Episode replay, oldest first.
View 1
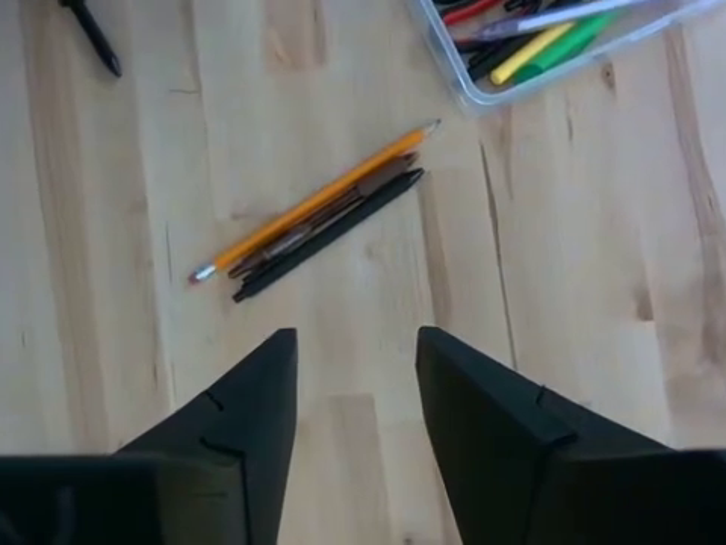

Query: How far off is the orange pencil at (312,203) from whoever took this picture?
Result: about 31.5 cm
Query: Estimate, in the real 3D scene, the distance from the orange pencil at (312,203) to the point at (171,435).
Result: about 26.4 cm
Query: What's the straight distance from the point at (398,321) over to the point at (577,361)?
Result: about 11.2 cm
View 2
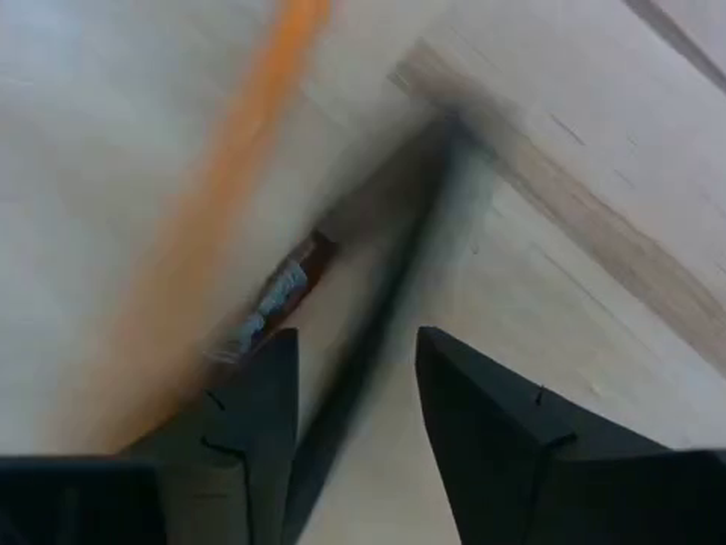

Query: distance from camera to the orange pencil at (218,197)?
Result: about 11.0 cm
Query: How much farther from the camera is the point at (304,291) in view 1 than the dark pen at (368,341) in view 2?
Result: 20.4 cm
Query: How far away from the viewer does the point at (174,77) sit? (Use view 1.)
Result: about 32.3 cm
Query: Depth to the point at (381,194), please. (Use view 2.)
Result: about 10.9 cm
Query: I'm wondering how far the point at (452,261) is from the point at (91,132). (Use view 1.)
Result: about 25.9 cm
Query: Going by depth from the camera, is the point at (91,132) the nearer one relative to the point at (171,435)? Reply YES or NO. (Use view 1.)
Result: NO
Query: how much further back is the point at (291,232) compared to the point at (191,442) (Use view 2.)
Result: about 5.3 cm
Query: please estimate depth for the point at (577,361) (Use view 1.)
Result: about 31.5 cm
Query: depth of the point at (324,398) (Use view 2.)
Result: about 11.5 cm
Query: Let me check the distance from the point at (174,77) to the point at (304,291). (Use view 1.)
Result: about 17.0 cm
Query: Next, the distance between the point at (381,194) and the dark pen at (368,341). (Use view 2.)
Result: about 3.3 cm
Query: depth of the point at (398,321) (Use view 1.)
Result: about 31.7 cm
